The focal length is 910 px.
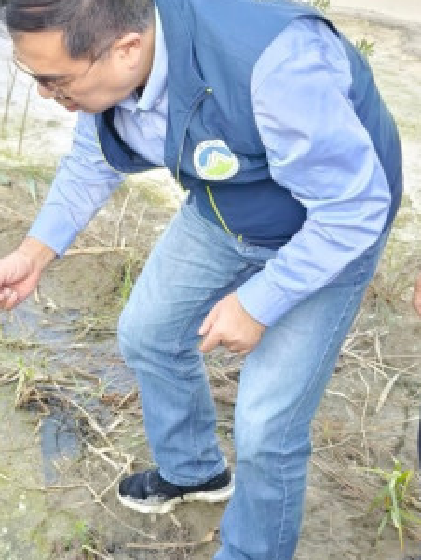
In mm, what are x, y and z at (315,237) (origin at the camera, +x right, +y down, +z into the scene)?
(182, -75, 1616)

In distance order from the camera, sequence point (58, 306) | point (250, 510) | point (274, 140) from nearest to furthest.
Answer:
point (274, 140)
point (250, 510)
point (58, 306)

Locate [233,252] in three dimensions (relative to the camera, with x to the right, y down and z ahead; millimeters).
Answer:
(47, -59, 1934)

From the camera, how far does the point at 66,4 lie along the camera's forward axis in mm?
1457

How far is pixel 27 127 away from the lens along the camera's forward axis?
4.18m

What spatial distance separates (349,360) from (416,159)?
148cm

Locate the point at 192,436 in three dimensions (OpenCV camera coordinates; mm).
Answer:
(-47, 399, 2316)

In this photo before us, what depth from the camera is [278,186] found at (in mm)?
1728

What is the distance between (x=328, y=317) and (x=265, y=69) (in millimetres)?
511

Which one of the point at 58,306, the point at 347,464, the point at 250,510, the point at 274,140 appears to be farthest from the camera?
the point at 58,306

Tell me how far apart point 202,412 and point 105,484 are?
0.38 m

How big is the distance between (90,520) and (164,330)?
63cm

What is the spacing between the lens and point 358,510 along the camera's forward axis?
8.25ft

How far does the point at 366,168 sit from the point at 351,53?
283 millimetres

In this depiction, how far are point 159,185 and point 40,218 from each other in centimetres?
186

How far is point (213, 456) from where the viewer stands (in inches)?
94.7

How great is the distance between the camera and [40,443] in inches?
101

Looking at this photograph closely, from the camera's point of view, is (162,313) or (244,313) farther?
(162,313)

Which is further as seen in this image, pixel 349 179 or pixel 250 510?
pixel 250 510

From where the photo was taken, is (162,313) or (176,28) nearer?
(176,28)

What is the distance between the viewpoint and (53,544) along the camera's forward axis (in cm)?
225

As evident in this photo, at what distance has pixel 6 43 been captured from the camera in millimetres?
5065

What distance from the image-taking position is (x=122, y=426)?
8.79 ft
